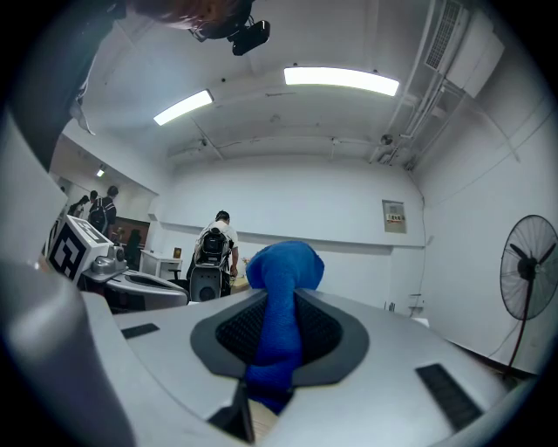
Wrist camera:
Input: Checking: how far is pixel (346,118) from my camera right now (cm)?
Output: 159.5 cm
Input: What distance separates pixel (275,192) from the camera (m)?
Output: 2.220 m
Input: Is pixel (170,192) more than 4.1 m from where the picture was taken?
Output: No
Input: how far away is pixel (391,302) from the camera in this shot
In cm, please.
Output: 149.2 cm
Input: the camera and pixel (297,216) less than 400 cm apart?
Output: Yes
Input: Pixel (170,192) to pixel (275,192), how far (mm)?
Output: 2826 mm
